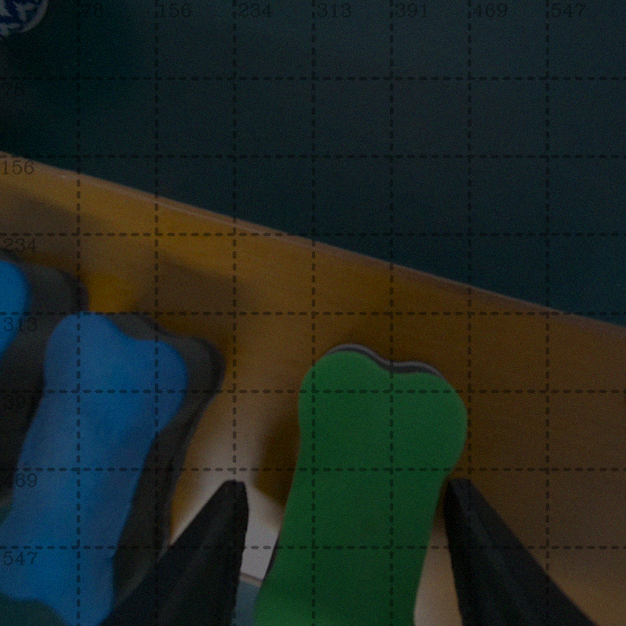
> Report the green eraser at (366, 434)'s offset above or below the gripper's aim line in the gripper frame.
up by 3 centimeters
